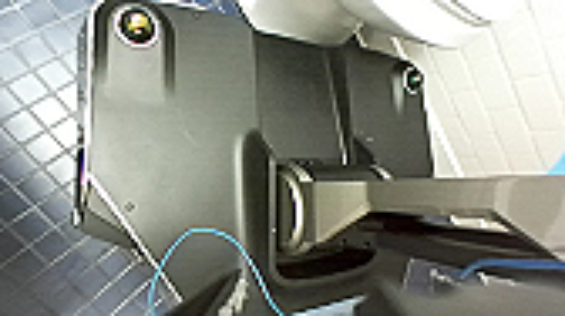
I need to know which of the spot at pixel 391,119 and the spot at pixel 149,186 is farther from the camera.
the spot at pixel 391,119

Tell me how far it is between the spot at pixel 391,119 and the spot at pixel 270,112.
26.5 cm

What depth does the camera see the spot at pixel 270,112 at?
52.1 cm

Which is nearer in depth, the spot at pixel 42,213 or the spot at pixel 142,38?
the spot at pixel 142,38

